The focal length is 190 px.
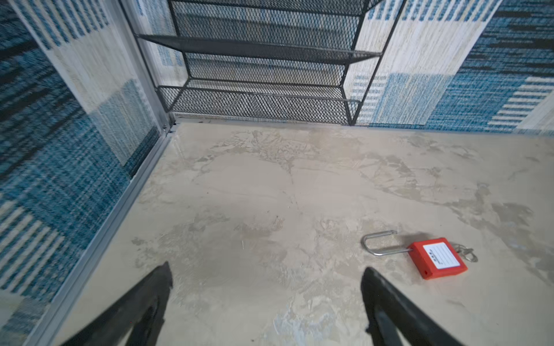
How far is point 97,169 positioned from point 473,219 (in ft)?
1.984

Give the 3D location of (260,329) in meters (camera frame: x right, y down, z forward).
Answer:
(-0.006, 0.164, 0.210)

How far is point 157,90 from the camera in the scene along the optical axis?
1.000ft

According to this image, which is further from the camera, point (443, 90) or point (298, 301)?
point (443, 90)

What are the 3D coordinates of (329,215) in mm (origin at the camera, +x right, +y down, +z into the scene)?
(98, 70, 299)

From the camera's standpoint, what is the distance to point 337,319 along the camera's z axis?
8.46 inches

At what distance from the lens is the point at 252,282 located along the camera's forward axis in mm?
239

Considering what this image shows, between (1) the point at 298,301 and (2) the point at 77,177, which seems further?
(2) the point at 77,177

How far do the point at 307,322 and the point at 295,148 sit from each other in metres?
0.272

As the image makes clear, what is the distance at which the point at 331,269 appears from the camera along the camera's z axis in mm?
249

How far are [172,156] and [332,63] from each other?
34.8 centimetres

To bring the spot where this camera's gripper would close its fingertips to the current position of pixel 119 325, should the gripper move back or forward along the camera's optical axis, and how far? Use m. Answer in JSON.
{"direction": "back", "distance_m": 0.030}

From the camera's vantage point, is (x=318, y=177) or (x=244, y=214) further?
(x=318, y=177)

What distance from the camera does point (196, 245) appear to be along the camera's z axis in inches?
10.59

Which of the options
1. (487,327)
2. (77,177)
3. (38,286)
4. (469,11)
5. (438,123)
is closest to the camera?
(487,327)

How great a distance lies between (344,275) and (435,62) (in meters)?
0.425

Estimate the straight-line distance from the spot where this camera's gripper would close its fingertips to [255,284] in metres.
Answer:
0.166

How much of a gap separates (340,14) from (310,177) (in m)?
0.257

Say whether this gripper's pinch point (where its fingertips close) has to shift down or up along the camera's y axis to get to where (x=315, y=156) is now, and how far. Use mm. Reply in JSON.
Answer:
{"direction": "up", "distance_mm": 71}

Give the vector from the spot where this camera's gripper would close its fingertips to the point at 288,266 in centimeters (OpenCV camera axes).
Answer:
(3.0, 7.0, 15.6)

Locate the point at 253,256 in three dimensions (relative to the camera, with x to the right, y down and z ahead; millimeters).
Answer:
(-17, 112, 259)

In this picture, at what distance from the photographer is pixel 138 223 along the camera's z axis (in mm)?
291

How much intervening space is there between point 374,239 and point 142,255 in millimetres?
319

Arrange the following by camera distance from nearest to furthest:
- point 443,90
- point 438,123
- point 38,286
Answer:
point 38,286, point 443,90, point 438,123

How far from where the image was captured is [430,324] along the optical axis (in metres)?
0.060

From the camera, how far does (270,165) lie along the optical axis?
1.207ft

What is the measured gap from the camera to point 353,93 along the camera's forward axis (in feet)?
1.423
